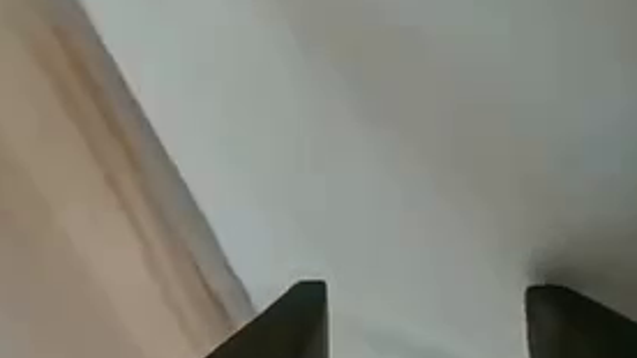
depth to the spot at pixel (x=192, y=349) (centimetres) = 22.9
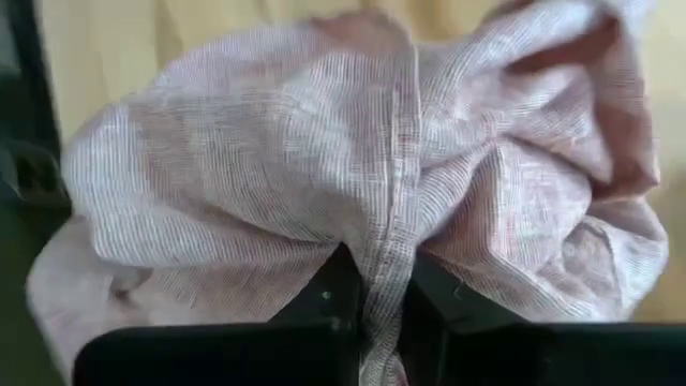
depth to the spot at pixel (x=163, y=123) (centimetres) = 11.2
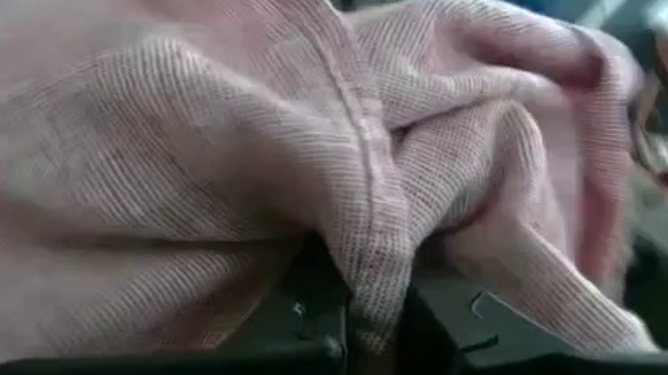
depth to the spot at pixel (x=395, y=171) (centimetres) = 8.8
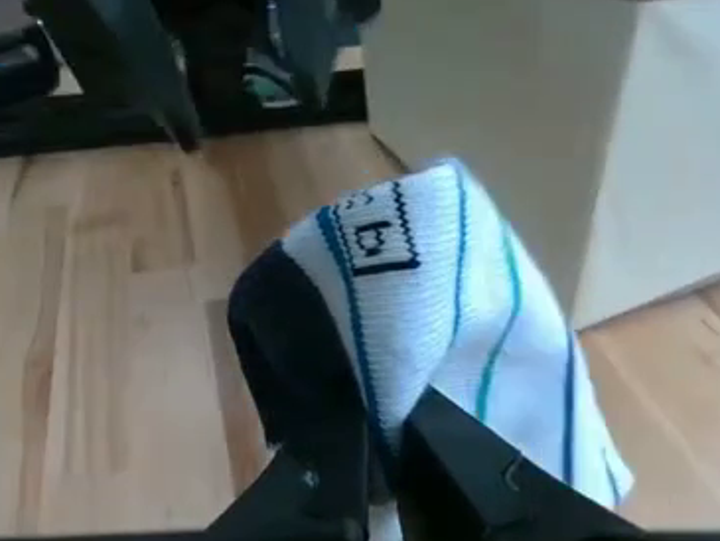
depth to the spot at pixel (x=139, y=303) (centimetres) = 39.4
